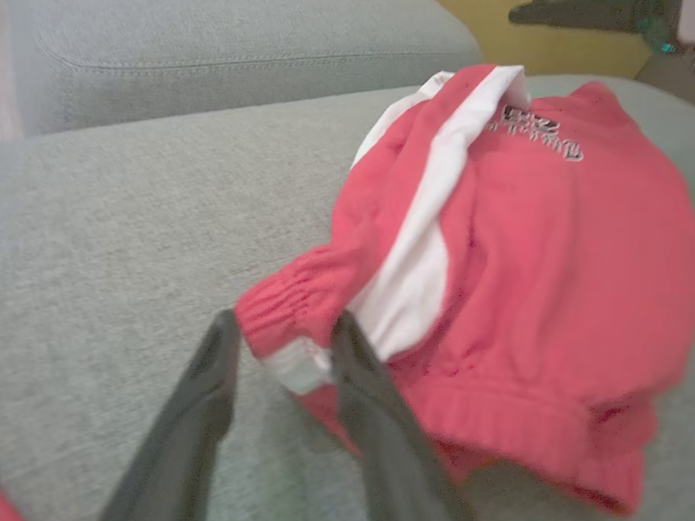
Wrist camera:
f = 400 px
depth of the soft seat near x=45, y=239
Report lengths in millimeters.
I'd estimate 141 mm.
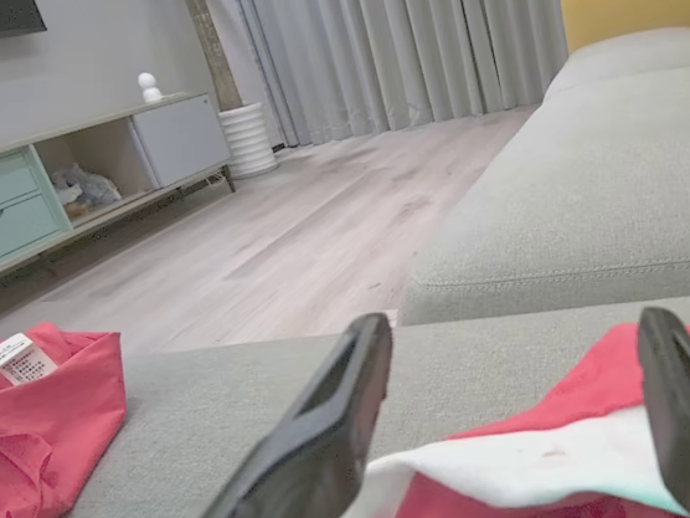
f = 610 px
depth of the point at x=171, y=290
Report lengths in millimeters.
I'd estimate 2031 mm.
